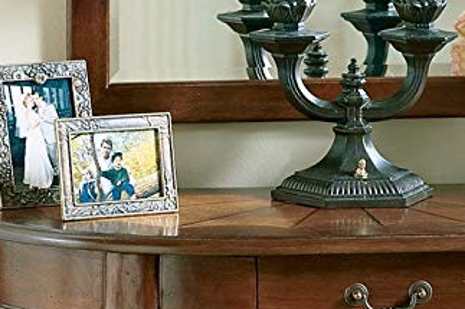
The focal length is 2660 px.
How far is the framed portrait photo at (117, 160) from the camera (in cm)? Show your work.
Endpoints: (57, 166), (175, 166)
Physical span ≈ 15.8 cm
Apparent span = 175 − 57 = 118 px
Depth = focal length × physical span / apparent span = 2660 × 15.8 / 118 = 356.2 cm
